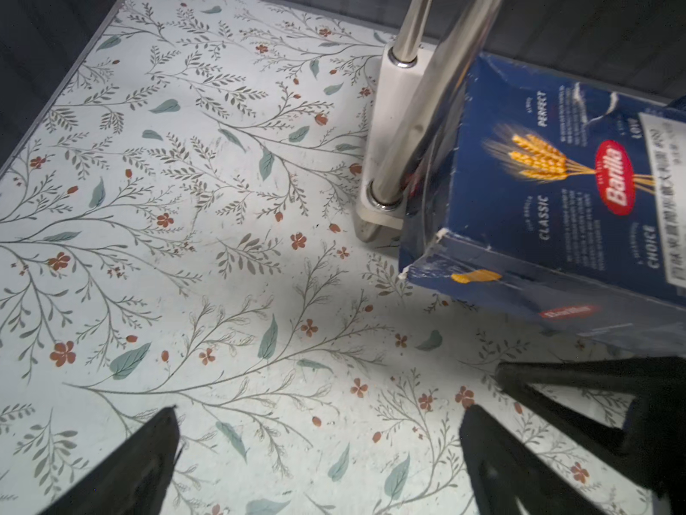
Q1. Camera-to-spot at pixel 535,168 range? Answer in a sentence.
A1. The spot at pixel 535,168 has a depth from the camera of 184 mm.

Q2. Locate a wide Barilla box and estimate the distance from the camera (mm). If it isn't there, say "n/a".
A2. 553,201, 176 mm

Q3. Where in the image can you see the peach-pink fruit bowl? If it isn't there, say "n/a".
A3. n/a

